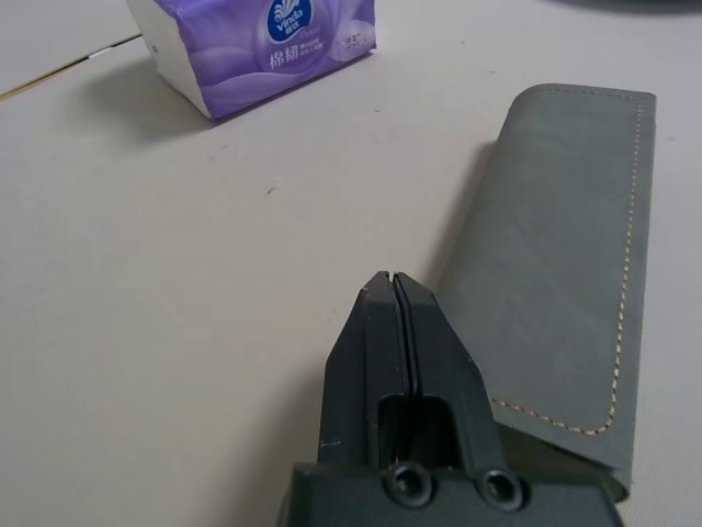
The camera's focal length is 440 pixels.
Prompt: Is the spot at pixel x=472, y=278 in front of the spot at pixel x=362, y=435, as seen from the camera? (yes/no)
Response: No

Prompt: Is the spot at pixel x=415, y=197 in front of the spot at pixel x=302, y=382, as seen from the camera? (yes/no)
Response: No

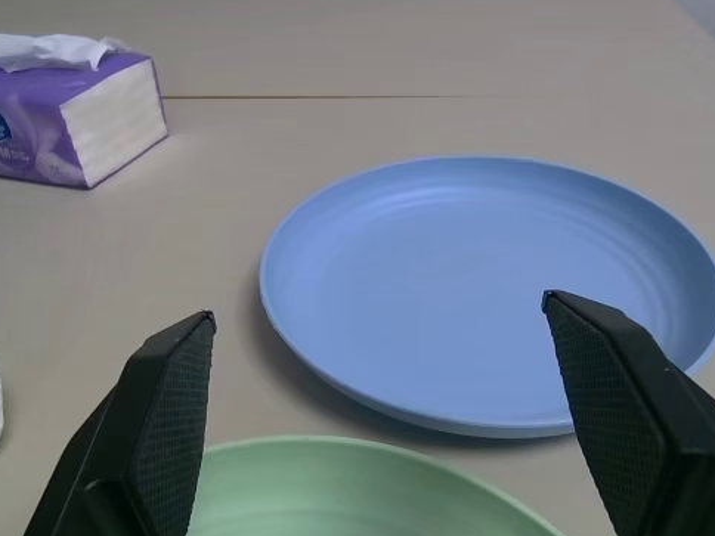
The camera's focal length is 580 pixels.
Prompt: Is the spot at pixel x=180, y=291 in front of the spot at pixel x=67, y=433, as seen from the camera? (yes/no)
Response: No

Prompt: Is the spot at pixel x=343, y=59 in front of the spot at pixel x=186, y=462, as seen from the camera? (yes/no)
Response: No

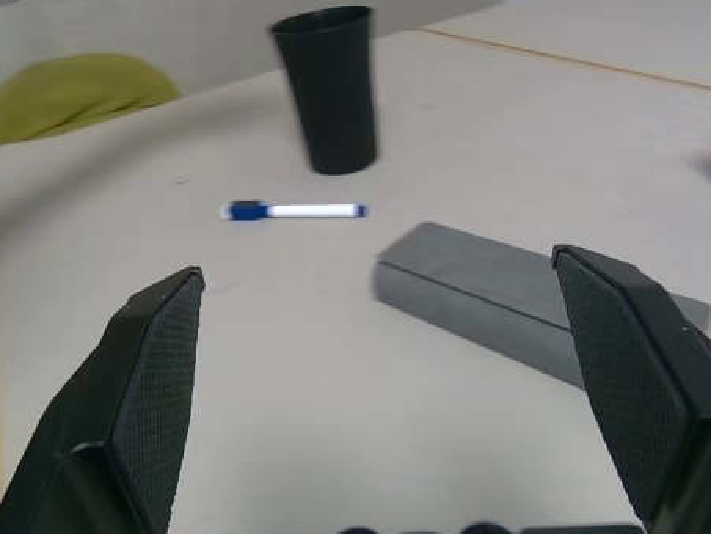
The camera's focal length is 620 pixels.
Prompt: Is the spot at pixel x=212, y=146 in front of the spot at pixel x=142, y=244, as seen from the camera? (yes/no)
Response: No

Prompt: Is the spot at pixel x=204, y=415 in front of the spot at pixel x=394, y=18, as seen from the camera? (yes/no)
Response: Yes

